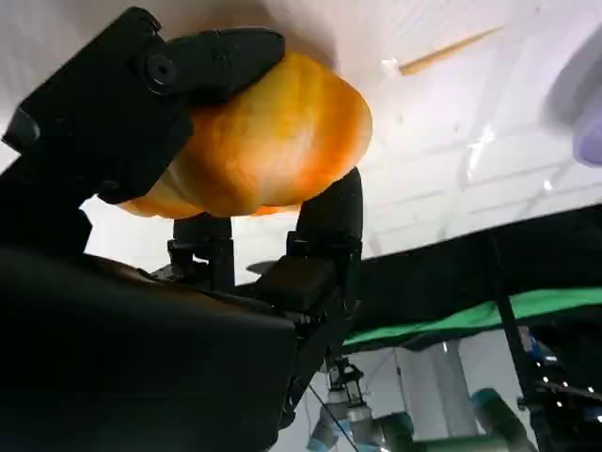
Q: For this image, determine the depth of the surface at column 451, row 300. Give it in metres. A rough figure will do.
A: About 0.72 m.
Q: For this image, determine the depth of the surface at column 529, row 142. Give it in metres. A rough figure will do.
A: About 0.25 m.
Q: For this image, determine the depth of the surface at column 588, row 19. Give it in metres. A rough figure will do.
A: About 0.15 m.
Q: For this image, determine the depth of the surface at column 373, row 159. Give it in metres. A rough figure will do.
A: About 0.24 m.
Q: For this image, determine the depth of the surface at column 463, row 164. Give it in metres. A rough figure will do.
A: About 0.27 m.
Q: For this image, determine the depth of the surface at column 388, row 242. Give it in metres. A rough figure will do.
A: About 0.45 m.
